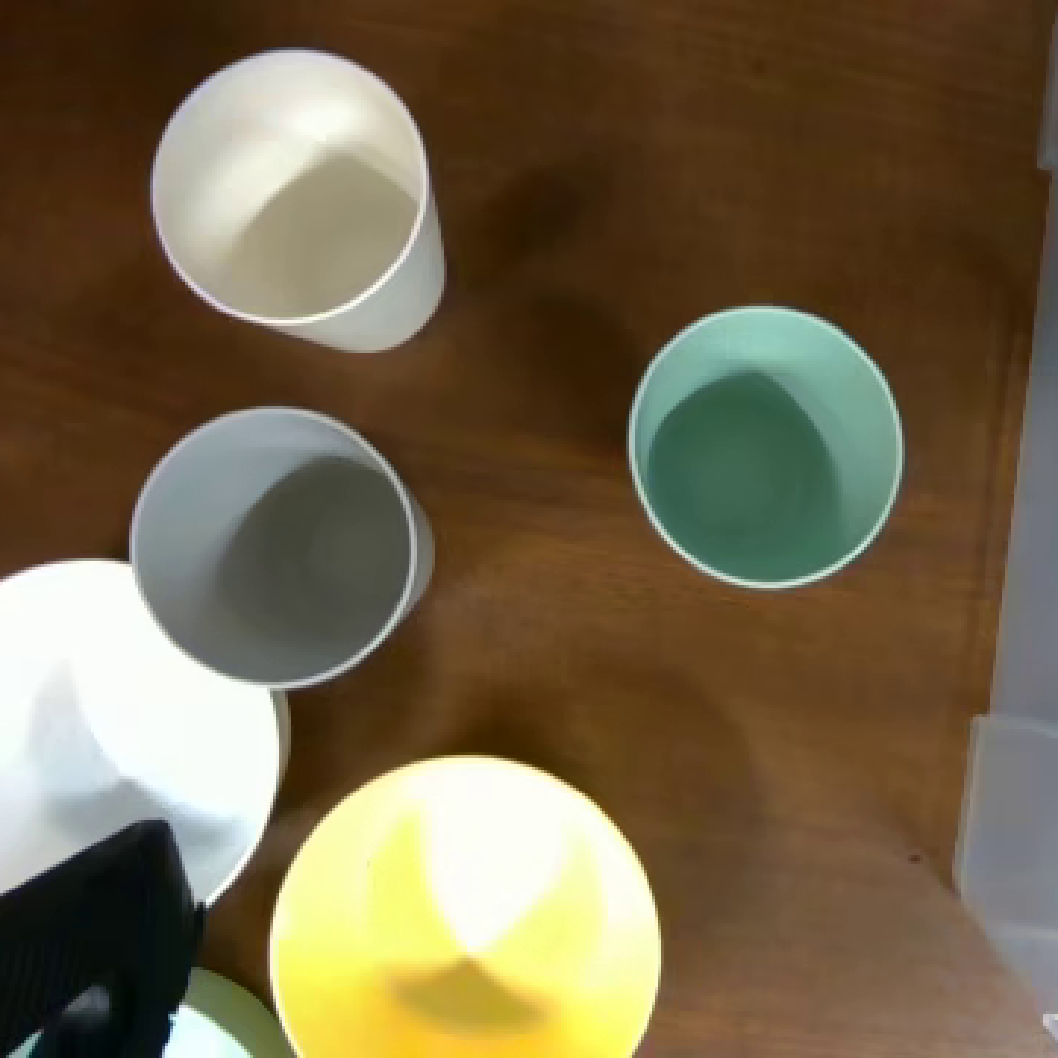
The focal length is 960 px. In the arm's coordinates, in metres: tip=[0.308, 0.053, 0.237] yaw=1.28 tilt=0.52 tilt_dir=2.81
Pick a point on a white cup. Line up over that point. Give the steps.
White cup: at (292, 189)
Going straight down, the gripper lands at: (638, 671)
Offset right in the picture ≈ -0.117 m
Offset up in the picture ≈ 0.162 m
Picture right, in the arm's axes = (cos(yaw), sin(yaw)) = (cos(1.28), sin(1.28)) = (0.287, 0.958)
Picture up, in the arm's axes = (-sin(yaw), cos(yaw)) = (-0.958, 0.287)
Move = offset right × picture right + offset up × picture up = -0.117 × (0.287, 0.958) + 0.162 × (-0.958, 0.287) = (-0.189, -0.066) m
New position = tip + move = (0.308, 0.053) + (-0.189, -0.066) = (0.119, -0.013) m
Length of the move = √((-0.189)² + (-0.066)²) = 0.200 m
Lined up before moving (within 0.02 m)? 0.200 ≥ 0.02, so no
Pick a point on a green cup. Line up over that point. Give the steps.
Green cup: at (762, 415)
Going straight down, the gripper lands at: (638, 671)
Offset right in the picture ≈ 0.043 m
Offset up in the picture ≈ 0.091 m
Picture right, in the arm's axes = (cos(yaw), sin(yaw)) = (cos(1.28), sin(1.28)) = (0.287, 0.958)
Picture up, in the arm's axes = (-sin(yaw), cos(yaw)) = (-0.958, 0.287)
Move = offset right × picture right + offset up × picture up = 0.043 × (0.287, 0.958) + 0.091 × (-0.958, 0.287) = (-0.075, 0.067) m
New position = tip + move = (0.308, 0.053) + (-0.075, 0.067) = (0.233, 0.120) m
Length of the move = √((-0.075)² + 0.067²) = 0.101 m
Lined up before moving (within 0.02 m)? 0.101 ≥ 0.02, so no
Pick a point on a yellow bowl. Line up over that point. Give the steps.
Yellow bowl: at (462, 930)
Going straight down, the gripper lands at: (638, 671)
Offset right in the picture ≈ -0.061 m
Offset up in the picture ≈ -0.091 m
Picture right, in the arm's axes = (cos(yaw), sin(yaw)) = (cos(1.28), sin(1.28)) = (0.287, 0.958)
Picture up, in the arm's axes = (-sin(yaw), cos(yaw)) = (-0.958, 0.287)
Move = offset right × picture right + offset up × picture up = -0.061 × (0.287, 0.958) + (-0.091) × (-0.958, 0.287) = (0.070, -0.085) m
New position = tip + move = (0.308, 0.053) + (0.070, -0.085) = (0.378, -0.032) m
Length of the move = √(0.070² + (-0.085)²) = 0.110 m
Lined up before moving (within 0.02 m)? 0.110 ≥ 0.02, so no
